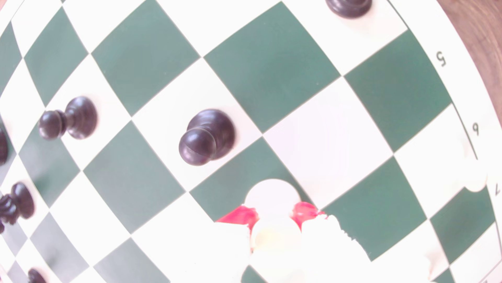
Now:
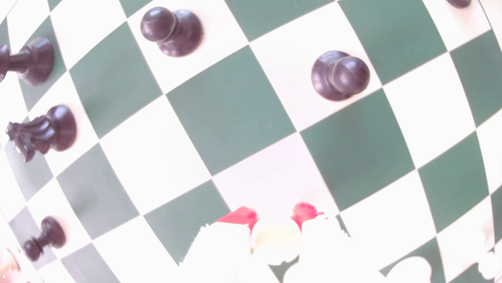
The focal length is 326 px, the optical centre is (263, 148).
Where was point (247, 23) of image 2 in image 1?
[128, 99]
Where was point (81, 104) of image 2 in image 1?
[32, 181]
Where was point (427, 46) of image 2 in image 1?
[313, 77]
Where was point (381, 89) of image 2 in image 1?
[261, 137]
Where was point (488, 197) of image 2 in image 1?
[426, 222]
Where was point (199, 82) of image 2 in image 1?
[103, 158]
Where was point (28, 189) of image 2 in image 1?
[14, 248]
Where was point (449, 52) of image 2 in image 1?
[344, 76]
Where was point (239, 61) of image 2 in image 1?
[127, 136]
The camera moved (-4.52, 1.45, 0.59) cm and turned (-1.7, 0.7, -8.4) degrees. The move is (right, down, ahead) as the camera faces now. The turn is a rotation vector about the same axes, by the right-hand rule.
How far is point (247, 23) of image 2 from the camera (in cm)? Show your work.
In image 1: (128, 99)
Lens distortion: too large to triangulate
Estimated depth ≈ 10.9 cm
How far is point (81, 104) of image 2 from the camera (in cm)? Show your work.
In image 1: (32, 181)
Lens distortion: too large to triangulate
Estimated depth ≈ 11.6 cm
